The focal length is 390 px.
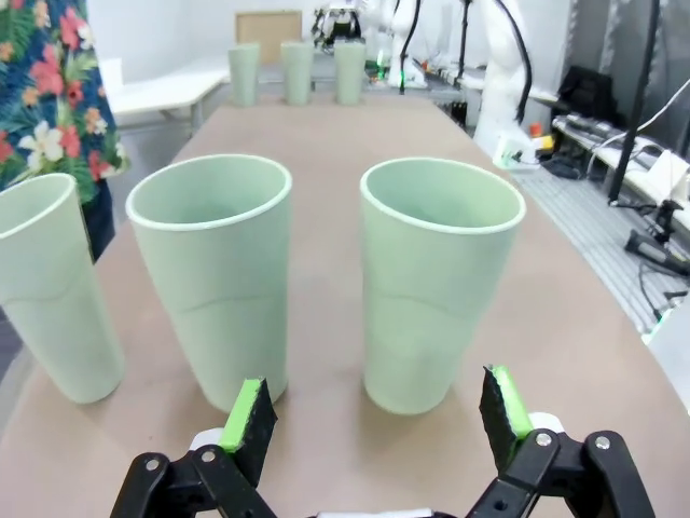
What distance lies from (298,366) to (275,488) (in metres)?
0.10

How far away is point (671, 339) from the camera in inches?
15.44

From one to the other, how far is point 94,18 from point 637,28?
12.933 ft

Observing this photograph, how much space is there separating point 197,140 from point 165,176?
60.4 cm

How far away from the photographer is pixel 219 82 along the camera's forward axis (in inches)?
54.51

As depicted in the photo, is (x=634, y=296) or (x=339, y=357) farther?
(x=634, y=296)

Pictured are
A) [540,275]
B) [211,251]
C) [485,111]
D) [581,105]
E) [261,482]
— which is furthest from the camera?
[581,105]

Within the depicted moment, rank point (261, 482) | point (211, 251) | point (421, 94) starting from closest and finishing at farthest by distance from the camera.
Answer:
point (211, 251) < point (261, 482) < point (421, 94)

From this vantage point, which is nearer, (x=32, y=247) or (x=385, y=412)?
(x=32, y=247)

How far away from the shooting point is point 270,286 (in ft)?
0.67

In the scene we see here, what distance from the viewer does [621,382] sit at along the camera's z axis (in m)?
0.29

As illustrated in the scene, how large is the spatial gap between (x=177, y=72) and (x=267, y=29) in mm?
740

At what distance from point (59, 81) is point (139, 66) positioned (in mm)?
1962

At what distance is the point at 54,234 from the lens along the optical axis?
0.18 metres

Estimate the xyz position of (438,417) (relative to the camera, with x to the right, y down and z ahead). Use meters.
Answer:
(0.067, 0.111, 0.268)

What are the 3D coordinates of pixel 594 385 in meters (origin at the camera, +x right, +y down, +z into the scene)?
(0.218, 0.106, 0.286)

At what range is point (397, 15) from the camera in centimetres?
183.3

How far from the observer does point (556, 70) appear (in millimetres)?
3357

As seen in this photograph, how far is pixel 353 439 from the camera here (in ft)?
0.83

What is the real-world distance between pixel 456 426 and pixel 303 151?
1.831ft

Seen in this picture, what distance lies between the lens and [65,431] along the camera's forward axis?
226 mm

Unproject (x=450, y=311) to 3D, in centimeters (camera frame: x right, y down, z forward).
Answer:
(5.3, 2.3, 19.8)

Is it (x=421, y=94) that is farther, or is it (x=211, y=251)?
(x=421, y=94)
